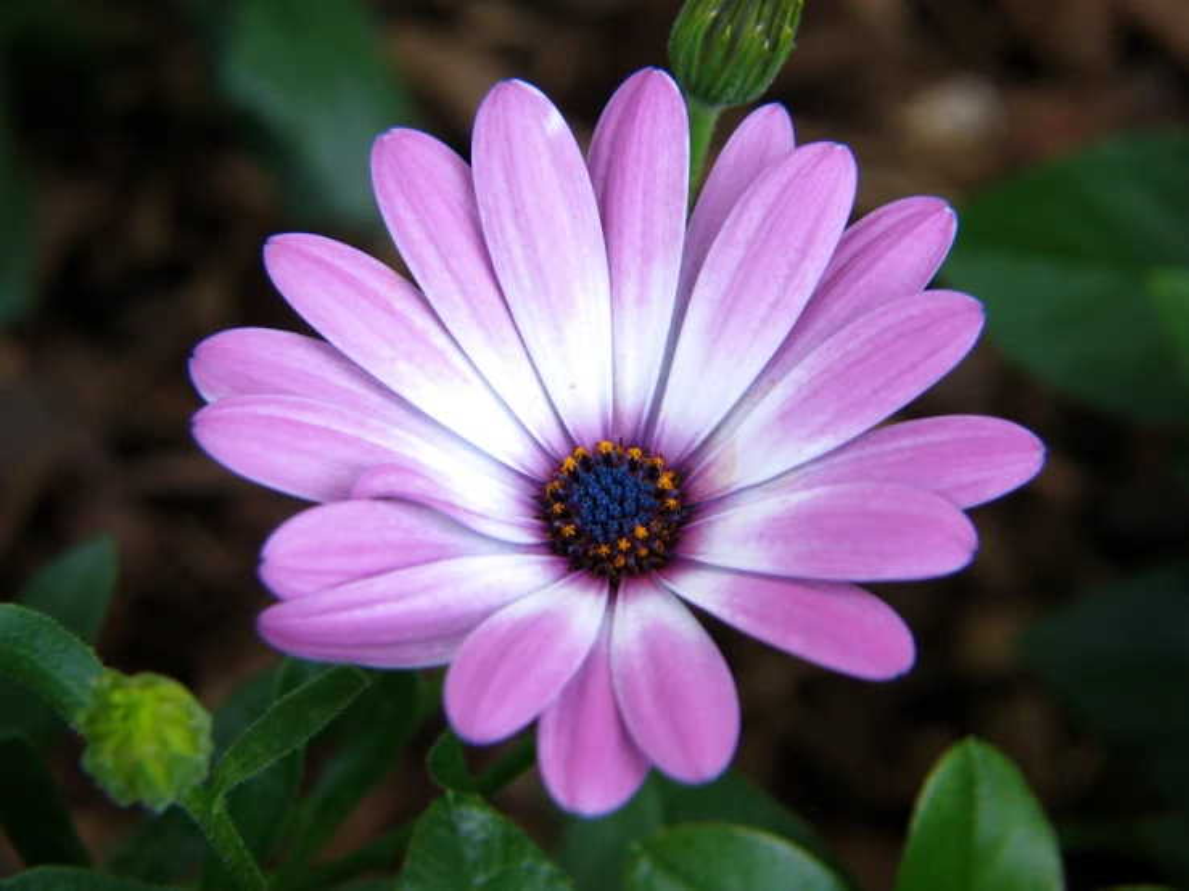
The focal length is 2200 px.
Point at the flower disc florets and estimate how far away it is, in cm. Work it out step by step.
Pixel: (615, 510)
Edges: (543, 499), (684, 523)
Apparent size = sqrt((684 - 543)^2 + (523 - 499)^2) = 143 px
True size ≈ 1.2 cm
Distance from the camera = focal length * true size / apparent size = 2200 * 1.2 / 143 = 18.5 cm
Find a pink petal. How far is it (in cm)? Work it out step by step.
Pixel: (642, 230)
Edges: (636, 439), (645, 69)
Apparent size = sqrt((645 - 636)^2 + (439 - 69)^2) = 370 px
True size ≈ 2.8 cm
Distance from the camera = focal length * true size / apparent size = 2200 * 2.8 / 370 = 16.6 cm
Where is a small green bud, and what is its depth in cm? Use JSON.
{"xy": [145, 739], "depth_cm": 14.4}
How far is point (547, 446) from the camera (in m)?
0.179
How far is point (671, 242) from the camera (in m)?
0.168
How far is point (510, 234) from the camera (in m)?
0.165
